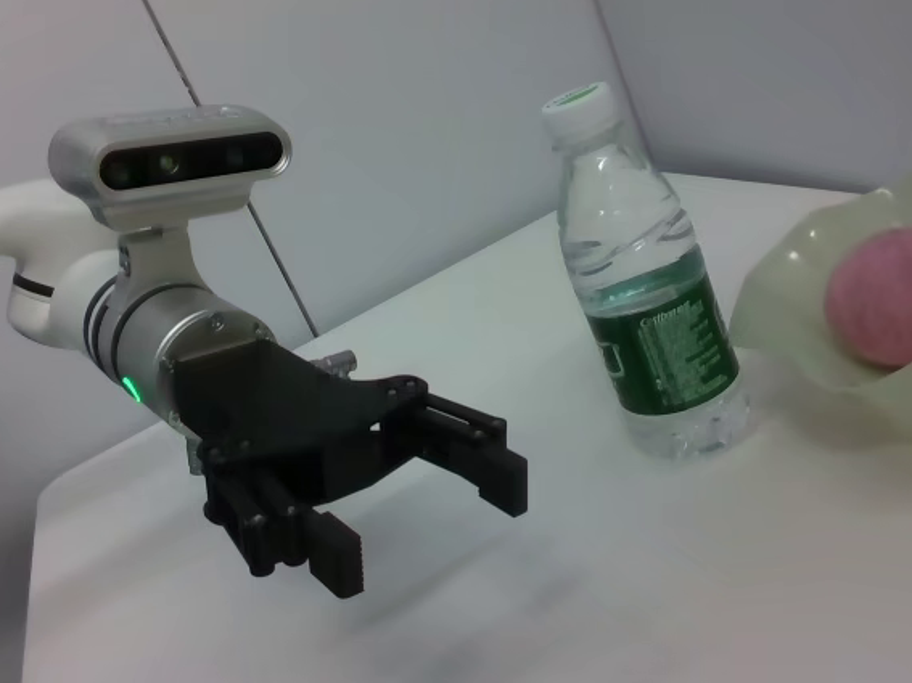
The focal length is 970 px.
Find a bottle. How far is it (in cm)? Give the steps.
Position in the image: (632, 256)
Opposite edges: (577, 91), (698, 453)
Span in the image = √((698 − 577)² + (453 − 91)²) = 382 px
Actual span ≈ 17.9 cm
Depth = focal length × actual span ÷ span in the image = 970 × 17.9 ÷ 382 = 45.5 cm
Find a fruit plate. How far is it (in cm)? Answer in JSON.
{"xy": [779, 320], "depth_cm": 46.9}
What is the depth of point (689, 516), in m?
0.428
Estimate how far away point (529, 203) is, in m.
0.914
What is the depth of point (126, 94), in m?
0.773
